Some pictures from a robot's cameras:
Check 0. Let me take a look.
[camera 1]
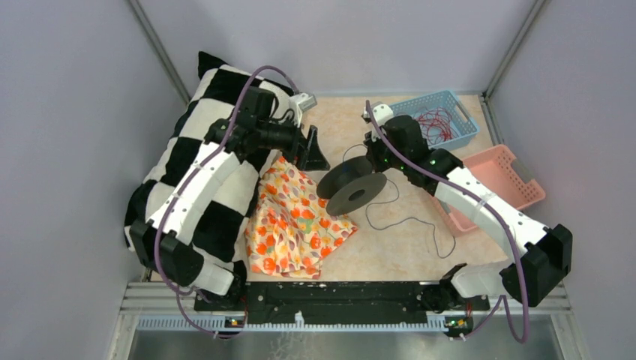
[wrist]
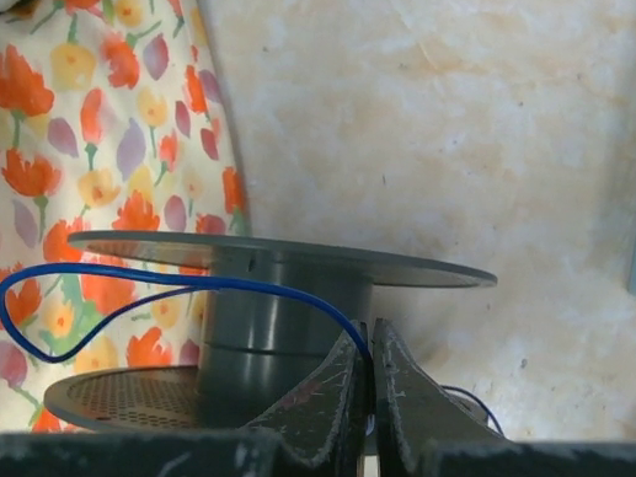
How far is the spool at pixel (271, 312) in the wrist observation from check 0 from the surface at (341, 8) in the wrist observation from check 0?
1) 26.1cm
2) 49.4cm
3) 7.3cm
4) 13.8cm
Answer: 1)
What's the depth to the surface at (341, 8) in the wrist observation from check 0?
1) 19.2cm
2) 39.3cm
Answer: 2)
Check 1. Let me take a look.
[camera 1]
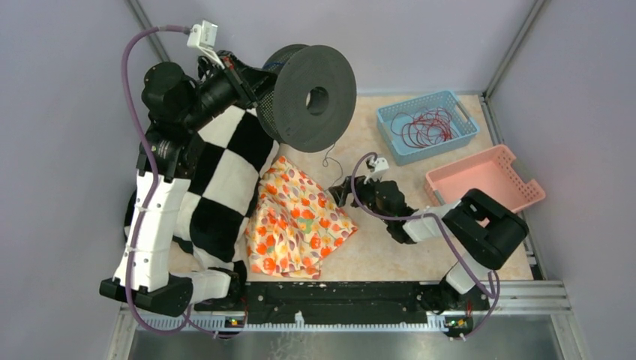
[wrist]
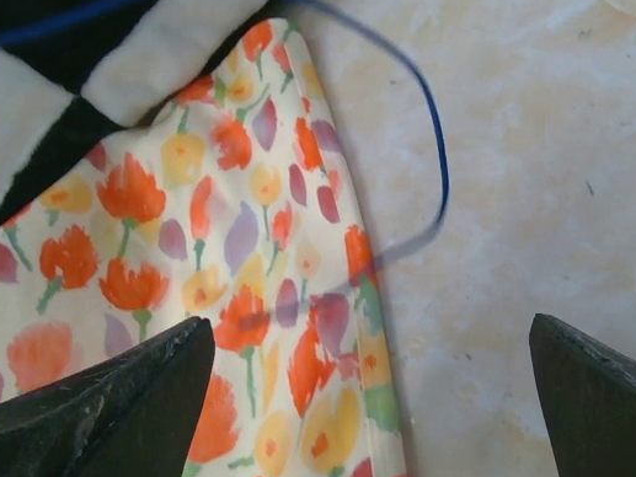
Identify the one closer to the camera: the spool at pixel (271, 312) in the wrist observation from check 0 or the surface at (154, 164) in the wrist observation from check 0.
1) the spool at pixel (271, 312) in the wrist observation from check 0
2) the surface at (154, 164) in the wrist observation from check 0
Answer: 1)
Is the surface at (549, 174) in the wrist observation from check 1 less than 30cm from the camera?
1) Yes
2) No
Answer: 1)
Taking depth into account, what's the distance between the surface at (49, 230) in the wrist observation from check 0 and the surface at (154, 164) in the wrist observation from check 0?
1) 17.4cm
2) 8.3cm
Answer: 2)
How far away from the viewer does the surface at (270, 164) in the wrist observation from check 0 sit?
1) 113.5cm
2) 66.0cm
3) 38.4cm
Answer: 3)
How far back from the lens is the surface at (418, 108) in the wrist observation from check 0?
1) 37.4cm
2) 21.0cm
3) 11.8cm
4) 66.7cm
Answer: 1)
